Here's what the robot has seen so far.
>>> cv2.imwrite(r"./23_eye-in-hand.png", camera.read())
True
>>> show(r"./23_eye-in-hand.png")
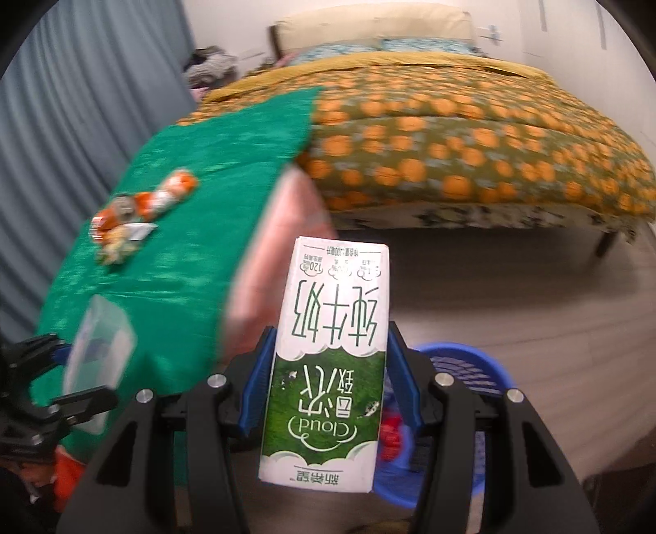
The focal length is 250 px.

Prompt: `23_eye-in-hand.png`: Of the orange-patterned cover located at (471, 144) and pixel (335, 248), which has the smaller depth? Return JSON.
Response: {"result": "pixel (335, 248)"}

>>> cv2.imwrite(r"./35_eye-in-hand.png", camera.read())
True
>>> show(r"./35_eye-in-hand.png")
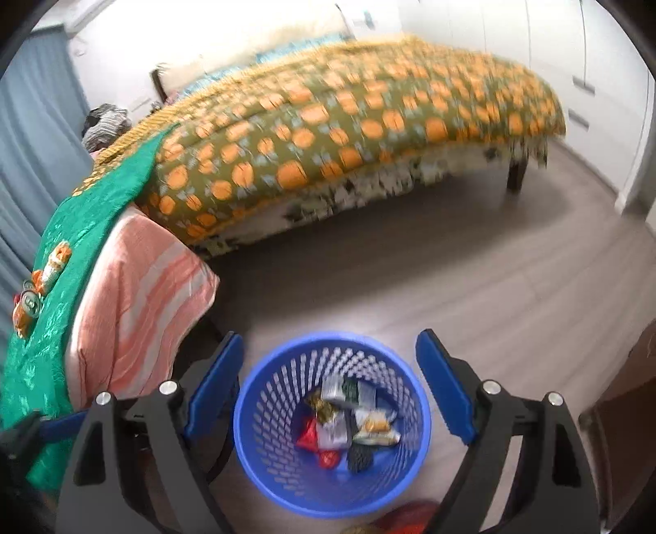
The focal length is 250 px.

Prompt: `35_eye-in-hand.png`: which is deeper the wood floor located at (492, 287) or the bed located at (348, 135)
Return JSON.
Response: {"result": "wood floor"}

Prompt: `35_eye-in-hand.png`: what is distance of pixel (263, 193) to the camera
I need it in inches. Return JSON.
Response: {"result_in": 16.9}

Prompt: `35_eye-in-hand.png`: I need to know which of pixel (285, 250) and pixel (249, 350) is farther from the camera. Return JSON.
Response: {"result": "pixel (285, 250)"}

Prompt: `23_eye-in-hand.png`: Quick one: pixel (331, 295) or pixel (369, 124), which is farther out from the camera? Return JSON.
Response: {"result": "pixel (369, 124)"}

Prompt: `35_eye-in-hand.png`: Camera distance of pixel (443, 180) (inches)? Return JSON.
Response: {"result_in": 33.2}

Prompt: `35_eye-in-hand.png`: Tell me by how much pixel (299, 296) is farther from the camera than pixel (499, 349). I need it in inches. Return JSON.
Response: {"result_in": 8.2}

